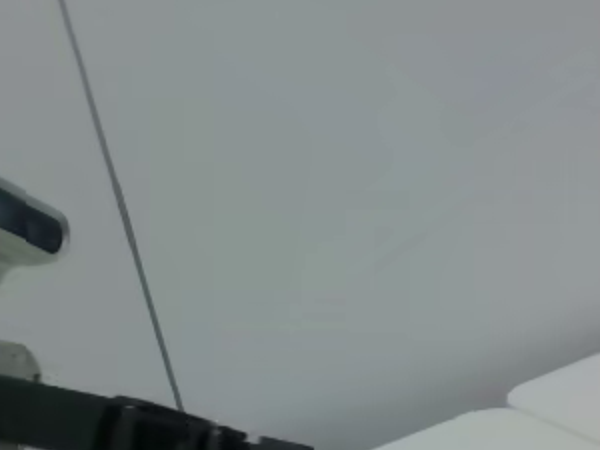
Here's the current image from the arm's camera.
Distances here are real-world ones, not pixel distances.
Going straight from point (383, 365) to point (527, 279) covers thirteen centimetres.
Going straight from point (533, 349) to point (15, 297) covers forty-one centimetres.
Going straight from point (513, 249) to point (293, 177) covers nineteen centimetres.
